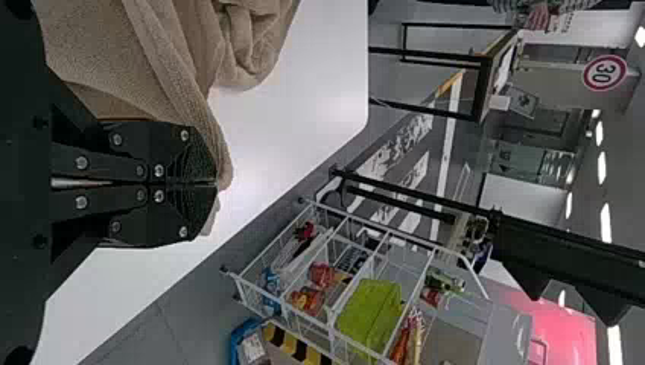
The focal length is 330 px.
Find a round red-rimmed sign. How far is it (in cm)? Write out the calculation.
Location: (604, 73)
Edge pixels: (605, 55), (605, 90)
Span in pixels = 90 - 55 = 35 px
Actual span ≈ 48.1 cm
Distance from the camera = focal length × actual span / span in pixels = 330 × 48.1 / 35 = 453.5 cm
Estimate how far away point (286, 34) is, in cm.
55.5
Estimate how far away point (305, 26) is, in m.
0.602
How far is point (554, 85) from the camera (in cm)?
697.9
